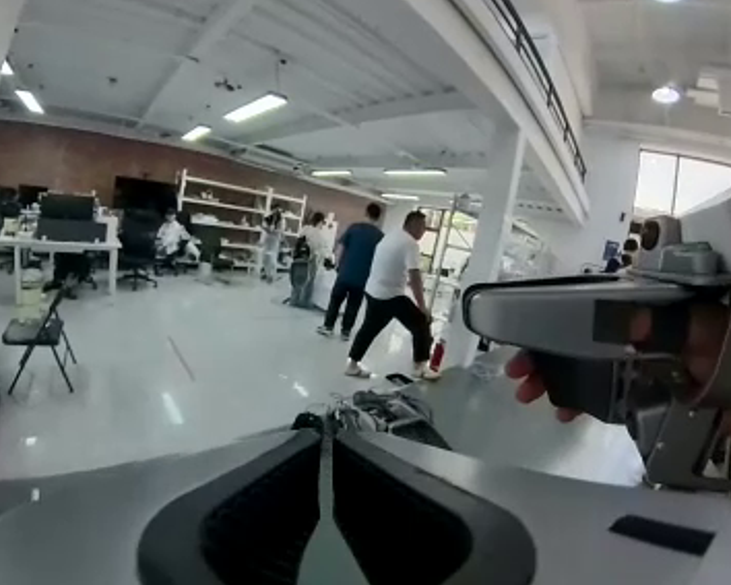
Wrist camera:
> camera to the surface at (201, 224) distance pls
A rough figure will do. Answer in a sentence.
The estimated depth of the surface at (201, 224) from the camera is 5.3 meters.
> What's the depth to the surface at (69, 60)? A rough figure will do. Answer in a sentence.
The distance between the lens and the surface at (69, 60) is 2.0 meters.
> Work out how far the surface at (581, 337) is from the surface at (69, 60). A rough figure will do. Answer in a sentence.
From the surface at (581, 337) to the surface at (69, 60) it is 4.7 meters.
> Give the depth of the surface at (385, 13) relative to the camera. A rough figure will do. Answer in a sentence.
The camera is separated from the surface at (385, 13) by 1.4 meters.
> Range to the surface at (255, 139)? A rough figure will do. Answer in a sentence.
From the look of it, the surface at (255, 139) is 4.8 meters from the camera.
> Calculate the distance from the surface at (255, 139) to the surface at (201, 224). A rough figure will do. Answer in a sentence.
The vector from the surface at (255, 139) to the surface at (201, 224) has a length of 1.9 meters.
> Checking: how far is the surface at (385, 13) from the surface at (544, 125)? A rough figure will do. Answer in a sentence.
distance from the surface at (385, 13) to the surface at (544, 125) is roughly 2.4 meters
